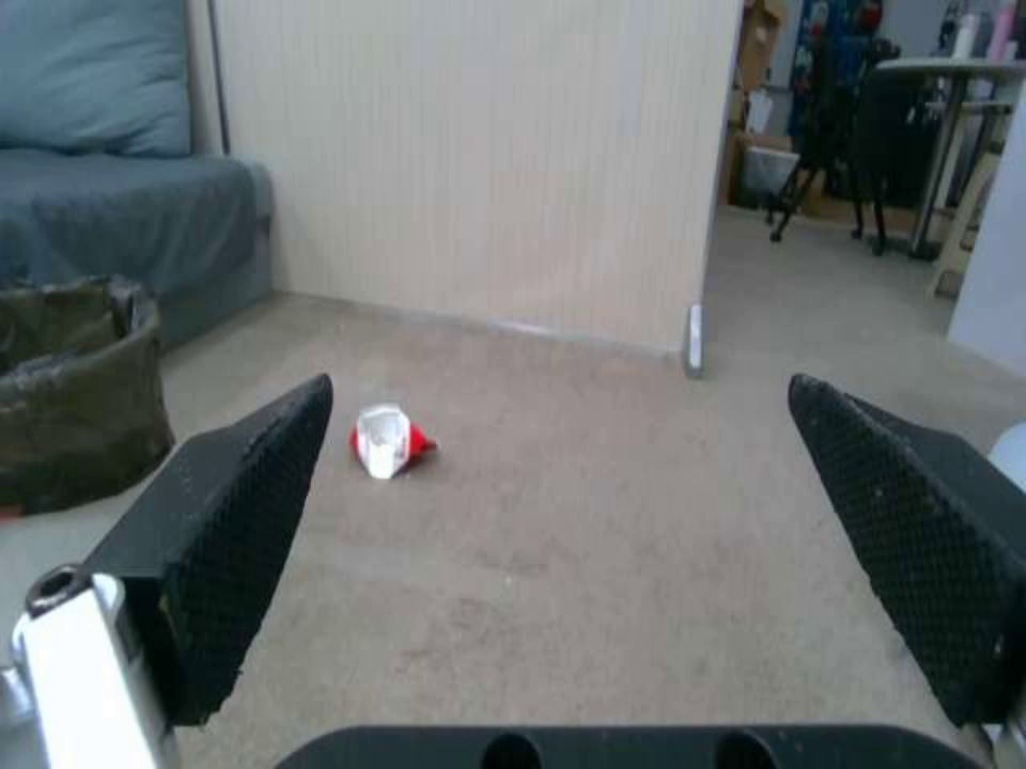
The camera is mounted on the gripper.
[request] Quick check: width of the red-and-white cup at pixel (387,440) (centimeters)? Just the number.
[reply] 10.2
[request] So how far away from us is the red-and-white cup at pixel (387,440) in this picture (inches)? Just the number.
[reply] 33.4
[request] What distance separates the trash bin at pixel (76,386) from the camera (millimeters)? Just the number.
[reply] 472
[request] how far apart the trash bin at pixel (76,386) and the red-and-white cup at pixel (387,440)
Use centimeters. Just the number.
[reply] 42.9
